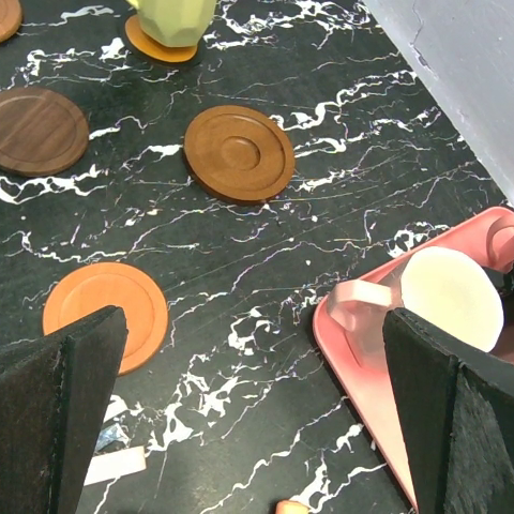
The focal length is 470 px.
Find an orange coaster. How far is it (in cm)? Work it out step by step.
Position in the image: (166, 54)
Edges: (125, 27), (190, 59)
Apparent span = √((190 - 125)² + (59 - 27)²) = 72 px
Physical span ≈ 7.1 cm
Distance from the camera = focal length · physical span / apparent span = 470 · 7.1 / 72 = 46.3 cm
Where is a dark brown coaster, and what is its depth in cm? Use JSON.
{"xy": [30, 129], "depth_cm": 39.2}
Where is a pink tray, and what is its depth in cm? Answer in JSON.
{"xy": [364, 382], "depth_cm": 39.9}
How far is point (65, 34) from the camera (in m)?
0.45
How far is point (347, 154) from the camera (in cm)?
50.4
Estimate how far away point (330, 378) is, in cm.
39.6
